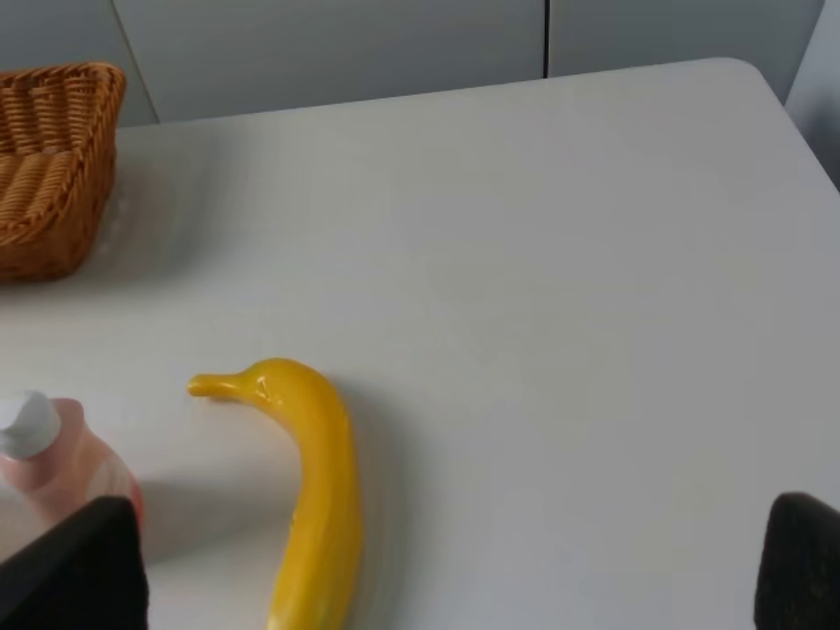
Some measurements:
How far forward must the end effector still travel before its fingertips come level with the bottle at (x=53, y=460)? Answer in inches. Something like 7.9 in.
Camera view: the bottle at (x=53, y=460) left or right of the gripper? Easy: left.
